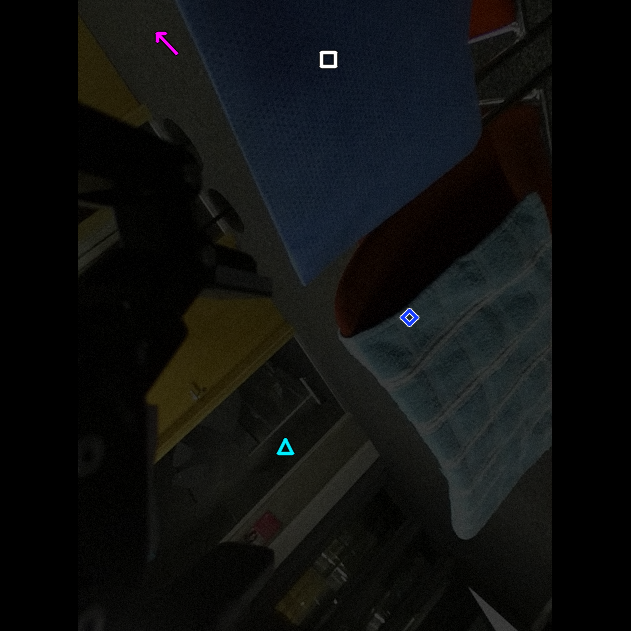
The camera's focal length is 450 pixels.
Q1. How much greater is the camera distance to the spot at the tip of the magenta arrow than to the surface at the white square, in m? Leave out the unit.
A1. 2.06

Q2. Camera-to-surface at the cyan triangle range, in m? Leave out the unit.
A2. 4.91

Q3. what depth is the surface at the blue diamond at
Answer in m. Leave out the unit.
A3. 0.40

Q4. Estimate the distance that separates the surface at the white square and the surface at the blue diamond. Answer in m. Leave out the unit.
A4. 0.21

